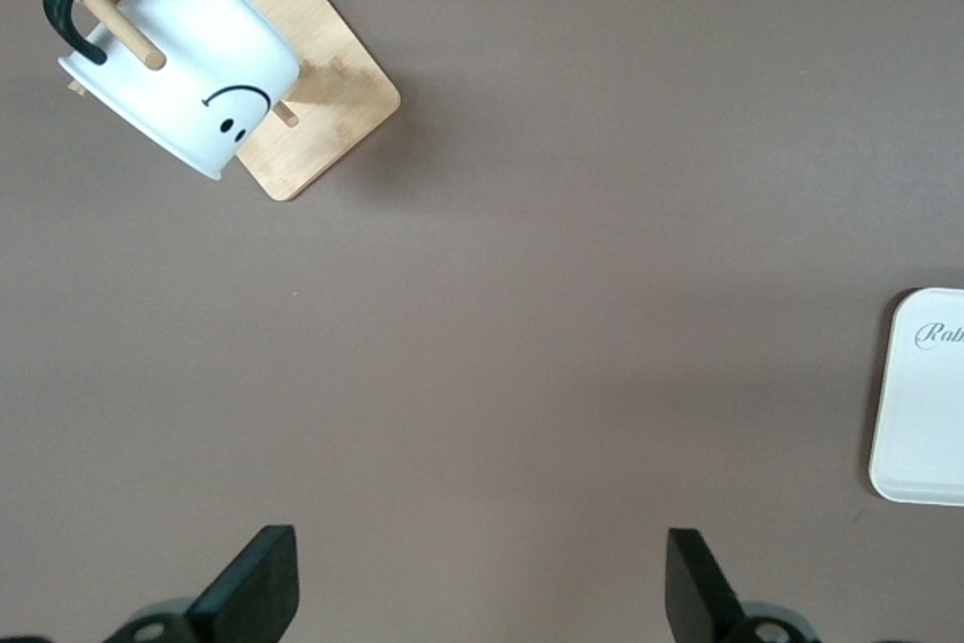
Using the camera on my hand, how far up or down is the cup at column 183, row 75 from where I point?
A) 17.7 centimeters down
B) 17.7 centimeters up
B)

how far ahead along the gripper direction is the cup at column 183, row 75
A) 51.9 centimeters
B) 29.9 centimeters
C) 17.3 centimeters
C)

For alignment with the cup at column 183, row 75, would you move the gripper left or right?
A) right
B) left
B)

